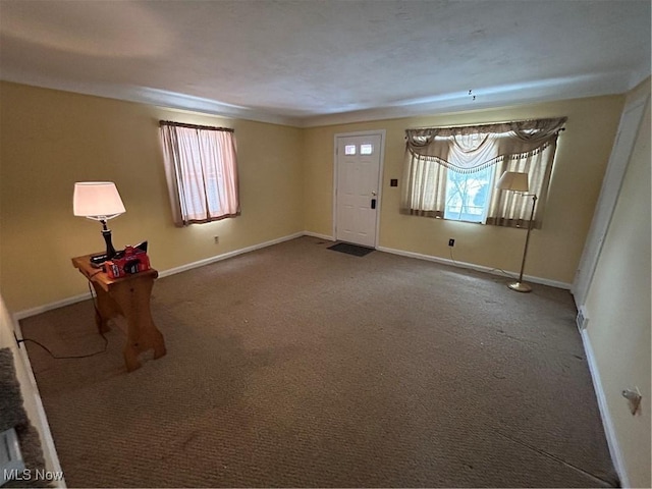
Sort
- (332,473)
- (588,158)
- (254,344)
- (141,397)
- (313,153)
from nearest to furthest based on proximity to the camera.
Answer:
(332,473)
(141,397)
(254,344)
(588,158)
(313,153)

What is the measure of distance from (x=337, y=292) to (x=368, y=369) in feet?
4.11

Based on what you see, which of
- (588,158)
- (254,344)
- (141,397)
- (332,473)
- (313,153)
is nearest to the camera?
(332,473)

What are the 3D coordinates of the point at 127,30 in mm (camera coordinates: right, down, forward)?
(-1241, -1343, 1713)

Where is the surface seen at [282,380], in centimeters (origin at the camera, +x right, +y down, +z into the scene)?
(-30, 96, 192)

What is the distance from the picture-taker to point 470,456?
143 centimetres

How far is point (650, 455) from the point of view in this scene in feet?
3.69

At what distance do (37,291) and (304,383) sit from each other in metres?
2.89

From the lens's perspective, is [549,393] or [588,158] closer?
[549,393]

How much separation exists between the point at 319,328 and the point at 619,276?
89.6 inches

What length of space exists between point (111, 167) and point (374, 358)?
11.0 ft

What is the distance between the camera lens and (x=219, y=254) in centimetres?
431

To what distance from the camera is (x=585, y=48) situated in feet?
6.44

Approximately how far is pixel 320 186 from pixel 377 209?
4.21 feet

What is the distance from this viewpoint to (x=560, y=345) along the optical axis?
90.1 inches

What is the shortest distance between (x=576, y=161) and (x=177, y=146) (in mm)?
4666

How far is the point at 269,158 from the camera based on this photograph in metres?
4.72

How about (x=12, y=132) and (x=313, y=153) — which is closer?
(x=12, y=132)

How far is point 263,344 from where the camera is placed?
2.29m

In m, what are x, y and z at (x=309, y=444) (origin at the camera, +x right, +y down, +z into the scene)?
(-0.09, 1.09, 1.49)

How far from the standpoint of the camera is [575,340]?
7.74ft

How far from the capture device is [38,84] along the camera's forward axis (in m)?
2.47

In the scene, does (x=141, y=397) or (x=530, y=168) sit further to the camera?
(x=530, y=168)
